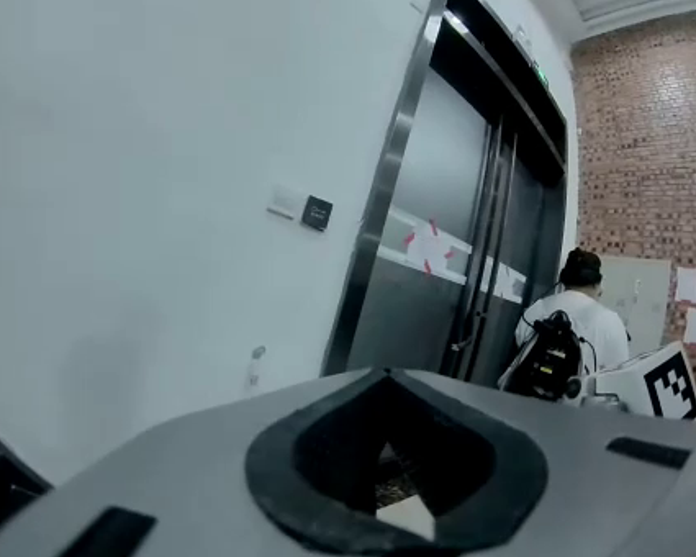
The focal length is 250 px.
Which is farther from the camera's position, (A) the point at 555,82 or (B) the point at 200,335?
(A) the point at 555,82

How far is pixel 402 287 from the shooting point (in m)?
1.194

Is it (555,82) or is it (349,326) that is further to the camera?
(555,82)

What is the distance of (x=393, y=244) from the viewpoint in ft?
3.739

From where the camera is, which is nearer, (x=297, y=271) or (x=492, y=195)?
(x=297, y=271)

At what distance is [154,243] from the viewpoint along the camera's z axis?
22.64 inches

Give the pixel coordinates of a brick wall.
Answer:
[677, 153]

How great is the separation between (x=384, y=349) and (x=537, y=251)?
6.155 ft

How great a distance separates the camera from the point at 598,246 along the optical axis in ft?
6.091

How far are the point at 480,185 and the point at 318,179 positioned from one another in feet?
3.994

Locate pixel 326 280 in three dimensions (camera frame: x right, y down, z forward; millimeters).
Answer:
(-70, 8, 814)

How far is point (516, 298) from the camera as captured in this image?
181.9cm

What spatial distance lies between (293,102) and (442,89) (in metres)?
1.056

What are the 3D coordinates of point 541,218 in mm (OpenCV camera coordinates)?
(1876, -566, 1926)

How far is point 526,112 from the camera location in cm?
128.1

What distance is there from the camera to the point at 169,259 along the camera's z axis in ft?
1.962

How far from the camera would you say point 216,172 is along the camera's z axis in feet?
2.040

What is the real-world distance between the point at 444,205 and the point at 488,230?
435mm
